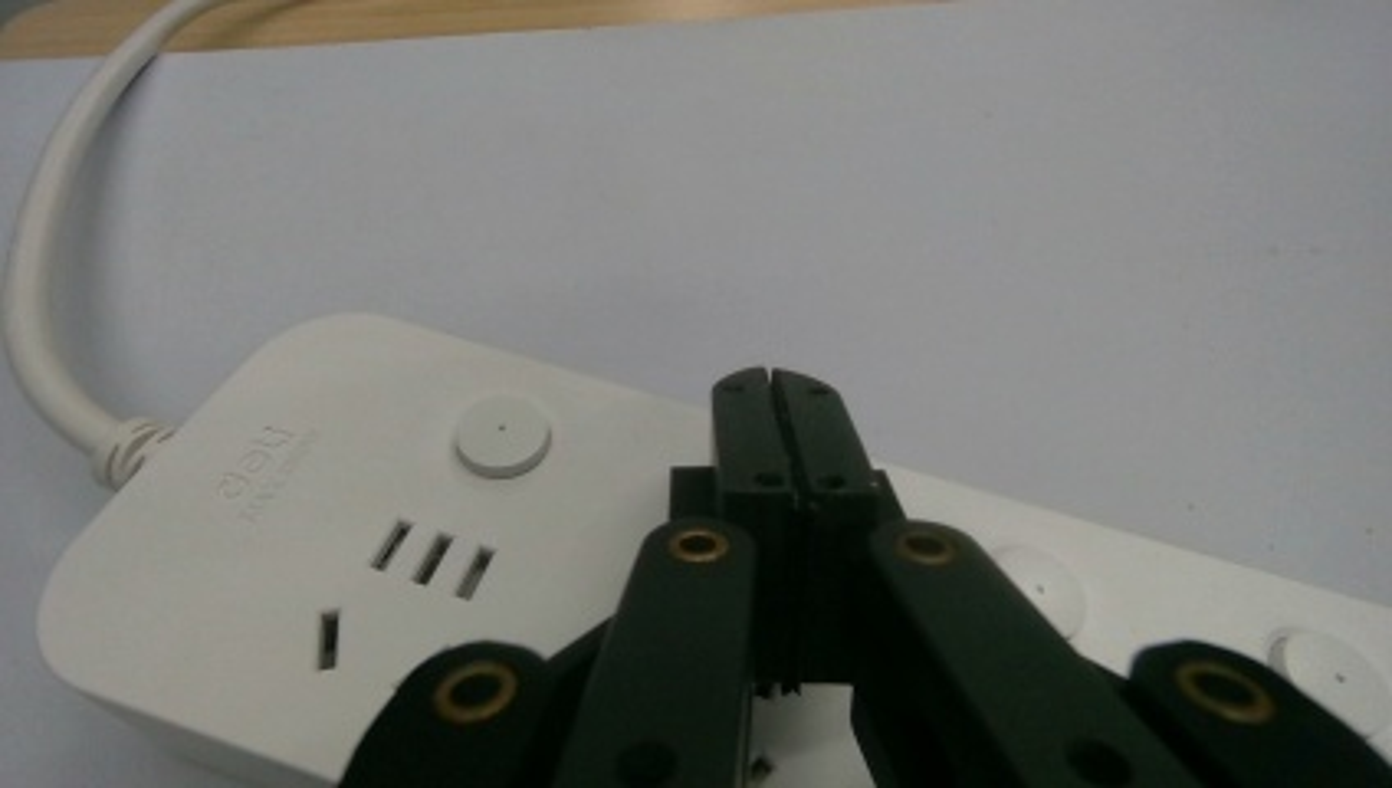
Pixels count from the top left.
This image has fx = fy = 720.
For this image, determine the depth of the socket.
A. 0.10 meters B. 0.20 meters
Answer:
A
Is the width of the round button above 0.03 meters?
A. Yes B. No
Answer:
B
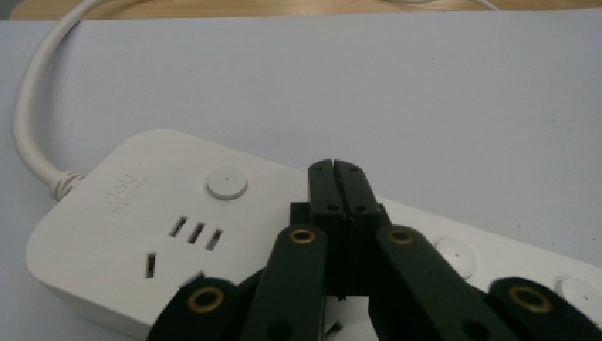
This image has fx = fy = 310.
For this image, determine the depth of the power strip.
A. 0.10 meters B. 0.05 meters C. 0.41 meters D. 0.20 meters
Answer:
A
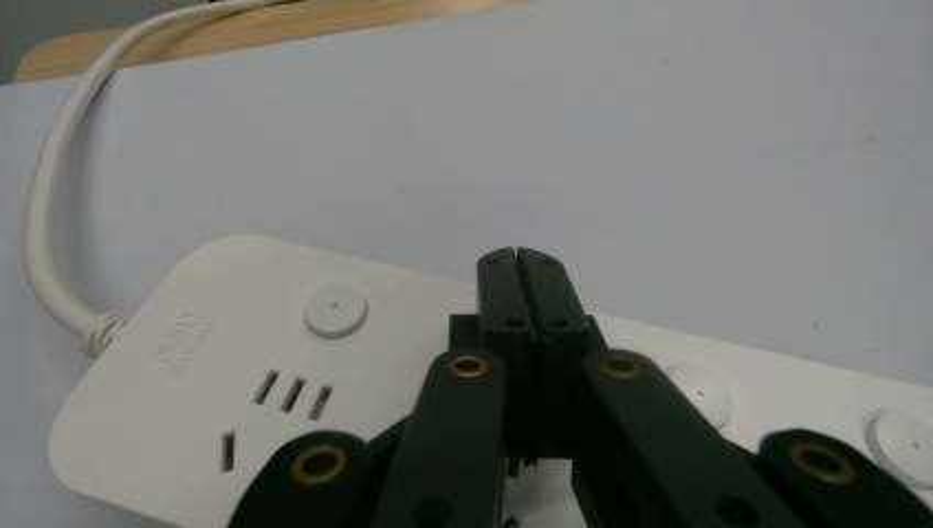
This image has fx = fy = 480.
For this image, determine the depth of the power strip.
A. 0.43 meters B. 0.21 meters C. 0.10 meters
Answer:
C
